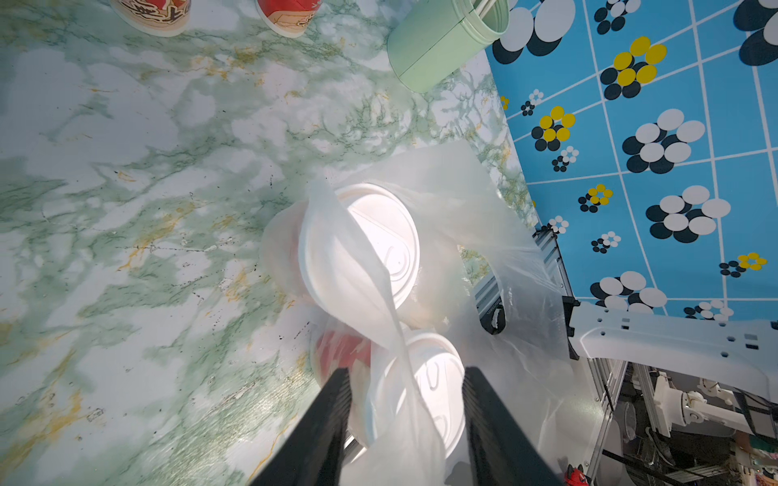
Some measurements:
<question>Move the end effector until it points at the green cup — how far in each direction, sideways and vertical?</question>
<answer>Right 55 mm, up 141 mm</answer>
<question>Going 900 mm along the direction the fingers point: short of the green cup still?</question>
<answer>No</answer>
